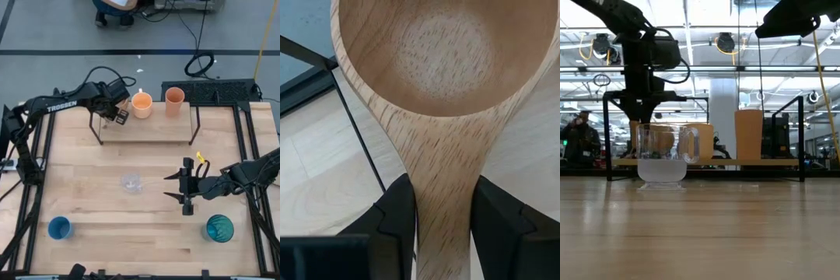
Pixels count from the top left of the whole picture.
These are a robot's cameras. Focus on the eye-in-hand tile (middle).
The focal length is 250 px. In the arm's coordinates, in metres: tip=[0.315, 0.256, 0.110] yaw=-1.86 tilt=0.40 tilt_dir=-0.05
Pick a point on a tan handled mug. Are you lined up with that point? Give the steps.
Tan handled mug: pixel (445, 54)
Spot straight below the gripper: (442, 186)
Offset right in the picture ≈ 0.002 m
Offset up in the picture ≈ 0.063 m
Picture right, in the arm's axes = (cos(yaw), sin(yaw)) = (cos(-1.86), sin(-1.86)) = (-0.285, -0.958)
Picture up, in the arm's axes = (-sin(yaw), cos(yaw)) = (0.958, -0.285)
Move = offset right · picture right + offset up · picture up = 0.002 · (-0.285, -0.958) + 0.063 · (0.958, -0.285) = (0.060, -0.020) m
New position = tip + move = (0.315, 0.256) + (0.060, -0.020) = (0.375, 0.236) m
Distance to move = √(0.060² + (-0.020)²) = 0.063 m
Lined up (within 0.02 m)? 0.063 ≥ 0.02, so no
